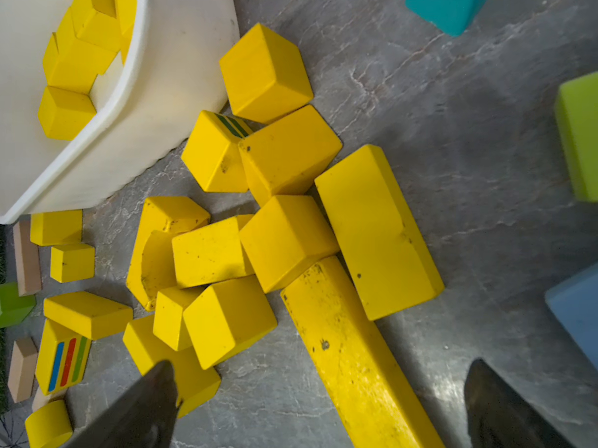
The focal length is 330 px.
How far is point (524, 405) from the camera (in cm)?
7.8
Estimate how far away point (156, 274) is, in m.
0.206
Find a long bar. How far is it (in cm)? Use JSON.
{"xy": [364, 386], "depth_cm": 13.3}
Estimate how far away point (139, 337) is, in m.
0.200
